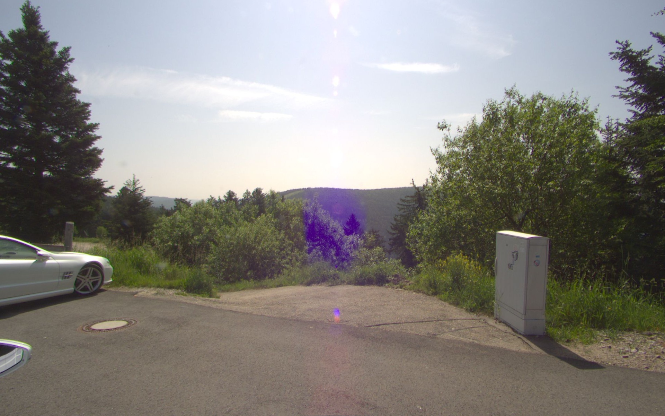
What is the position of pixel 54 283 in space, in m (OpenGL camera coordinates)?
(-5.13, -1.22, -6.26)

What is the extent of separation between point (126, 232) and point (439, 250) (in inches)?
995

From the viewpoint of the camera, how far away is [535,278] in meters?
4.58

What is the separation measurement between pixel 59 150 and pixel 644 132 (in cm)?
2229

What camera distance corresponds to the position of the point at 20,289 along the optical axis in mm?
5643

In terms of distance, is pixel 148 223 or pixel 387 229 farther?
pixel 387 229

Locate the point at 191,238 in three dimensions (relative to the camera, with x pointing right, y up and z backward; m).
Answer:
(-9.59, -1.57, -22.96)

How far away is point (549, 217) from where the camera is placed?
9.93 meters

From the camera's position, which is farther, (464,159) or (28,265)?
(464,159)

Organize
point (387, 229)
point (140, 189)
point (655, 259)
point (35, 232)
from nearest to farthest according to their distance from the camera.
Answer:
1. point (655, 259)
2. point (35, 232)
3. point (140, 189)
4. point (387, 229)

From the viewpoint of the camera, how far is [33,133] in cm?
1538

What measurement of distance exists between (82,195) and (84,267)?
46.3ft

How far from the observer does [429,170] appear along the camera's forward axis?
1259 centimetres

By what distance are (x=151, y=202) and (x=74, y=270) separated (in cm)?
2481

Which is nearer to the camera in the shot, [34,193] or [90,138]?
[34,193]

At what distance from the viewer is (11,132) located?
15.2 meters

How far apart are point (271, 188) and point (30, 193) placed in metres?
11.0

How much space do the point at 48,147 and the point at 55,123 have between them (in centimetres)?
170

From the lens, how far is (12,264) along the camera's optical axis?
18.2ft

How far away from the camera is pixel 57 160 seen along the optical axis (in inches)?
773

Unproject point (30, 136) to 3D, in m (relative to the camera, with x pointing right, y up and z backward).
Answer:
(-13.93, 3.46, -15.67)

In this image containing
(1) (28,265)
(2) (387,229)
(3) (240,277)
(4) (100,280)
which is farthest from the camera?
(2) (387,229)

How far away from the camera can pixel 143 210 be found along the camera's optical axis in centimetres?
2825
